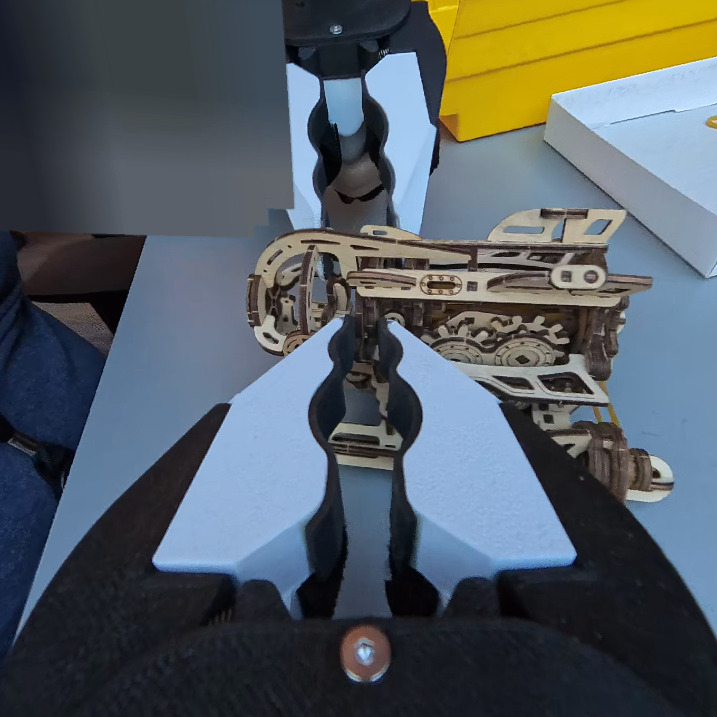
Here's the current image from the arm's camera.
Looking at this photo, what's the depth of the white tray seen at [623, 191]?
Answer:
It's 263mm away.
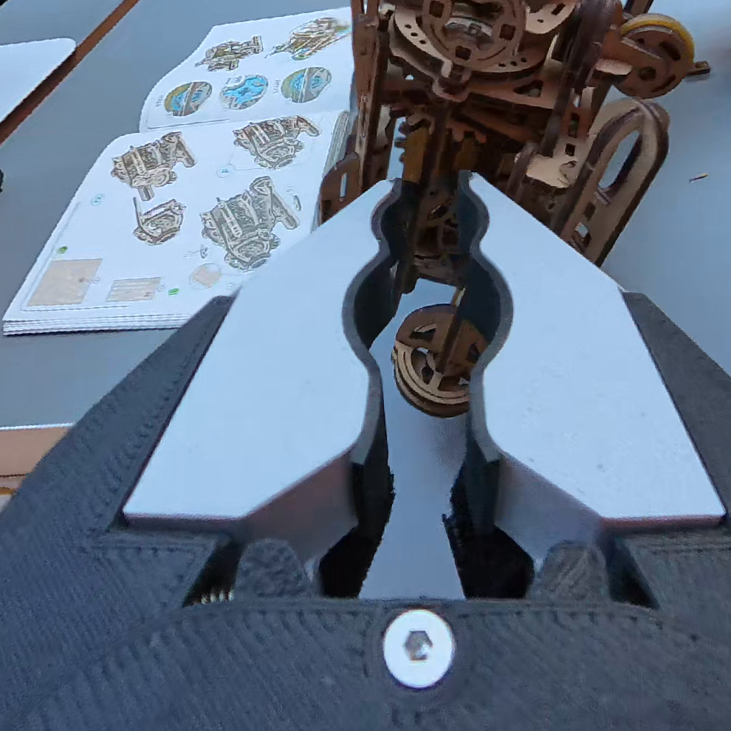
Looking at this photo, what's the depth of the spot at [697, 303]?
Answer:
It's 213mm away.
